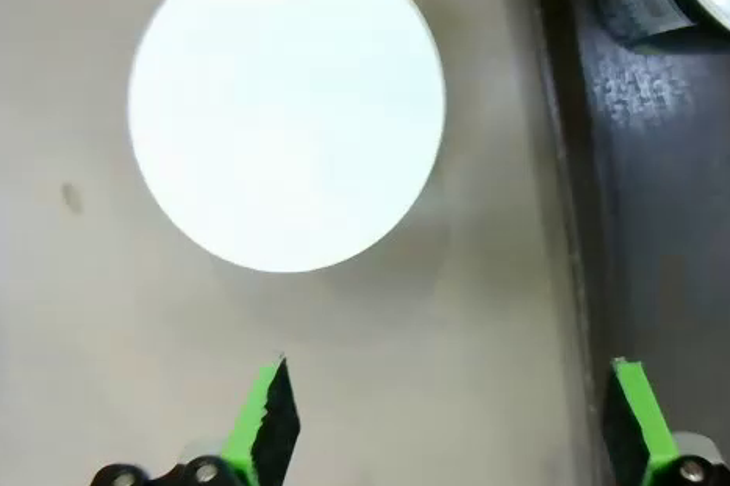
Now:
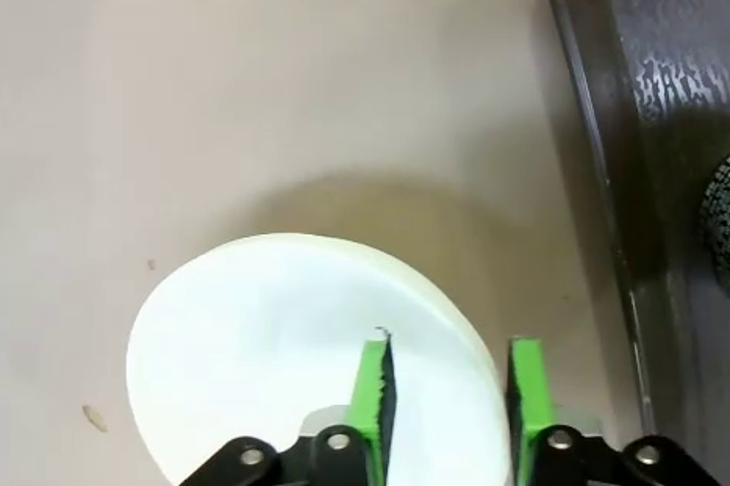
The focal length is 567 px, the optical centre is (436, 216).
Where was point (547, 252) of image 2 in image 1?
[478, 13]
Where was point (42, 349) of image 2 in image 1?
[38, 132]
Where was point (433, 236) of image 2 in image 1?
hidden
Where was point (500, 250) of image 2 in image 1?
[441, 10]
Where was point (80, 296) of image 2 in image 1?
[87, 71]
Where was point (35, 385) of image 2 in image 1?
[21, 174]
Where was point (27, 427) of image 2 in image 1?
[3, 227]
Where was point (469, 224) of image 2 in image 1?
out of view
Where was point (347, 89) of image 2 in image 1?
out of view
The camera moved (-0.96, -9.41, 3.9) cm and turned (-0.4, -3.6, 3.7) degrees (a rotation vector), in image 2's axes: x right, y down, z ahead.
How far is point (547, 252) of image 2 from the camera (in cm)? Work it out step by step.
Same point in image 1: (478, 13)
Lens distortion: too large to triangulate
Depth by eye: about 17.3 cm
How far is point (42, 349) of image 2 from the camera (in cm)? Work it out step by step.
Same point in image 1: (38, 132)
Lens distortion: too large to triangulate
Depth by eye: about 21.4 cm
